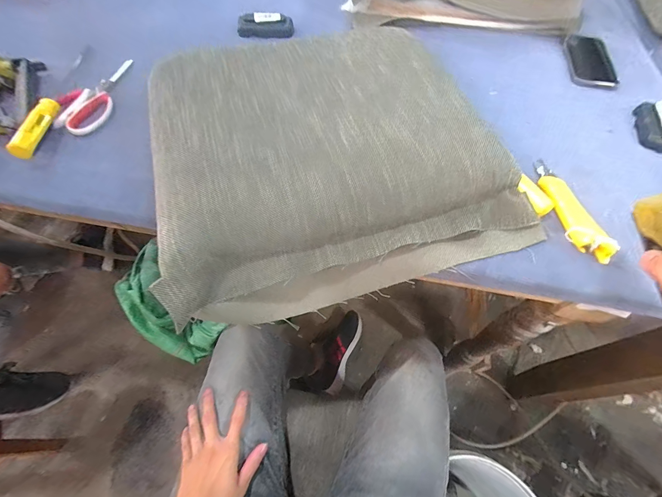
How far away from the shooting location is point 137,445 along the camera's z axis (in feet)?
3.10

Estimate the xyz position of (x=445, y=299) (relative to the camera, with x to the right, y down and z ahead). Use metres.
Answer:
(0.429, 0.192, 1.179)

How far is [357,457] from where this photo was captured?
49.2cm

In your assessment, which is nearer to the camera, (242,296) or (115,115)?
(242,296)

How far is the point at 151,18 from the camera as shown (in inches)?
26.93

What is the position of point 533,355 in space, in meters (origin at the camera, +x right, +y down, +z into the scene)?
(0.721, 0.381, 1.123)

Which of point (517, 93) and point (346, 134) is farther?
point (517, 93)

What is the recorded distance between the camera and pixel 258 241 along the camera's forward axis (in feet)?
1.14

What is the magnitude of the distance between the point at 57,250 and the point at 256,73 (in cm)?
102.6

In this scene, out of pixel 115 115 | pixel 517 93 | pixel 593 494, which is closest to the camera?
pixel 115 115

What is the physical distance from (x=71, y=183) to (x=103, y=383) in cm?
81.7

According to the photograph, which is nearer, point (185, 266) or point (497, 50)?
point (185, 266)

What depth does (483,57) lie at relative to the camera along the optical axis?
63.2 cm

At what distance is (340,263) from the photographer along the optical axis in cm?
36.3

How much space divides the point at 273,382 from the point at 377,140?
0.43 metres

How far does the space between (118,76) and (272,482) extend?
28.14 inches

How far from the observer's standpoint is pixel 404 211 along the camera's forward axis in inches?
14.95

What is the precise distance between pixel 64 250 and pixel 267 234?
1071 mm

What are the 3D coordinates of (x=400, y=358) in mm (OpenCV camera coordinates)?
(127, 203, 582)

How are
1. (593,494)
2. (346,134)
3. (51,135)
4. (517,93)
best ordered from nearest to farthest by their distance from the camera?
1. (346,134)
2. (51,135)
3. (517,93)
4. (593,494)

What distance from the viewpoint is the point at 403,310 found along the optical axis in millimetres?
1120

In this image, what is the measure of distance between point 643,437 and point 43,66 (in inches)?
70.54

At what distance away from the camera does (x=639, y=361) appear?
2.239 ft
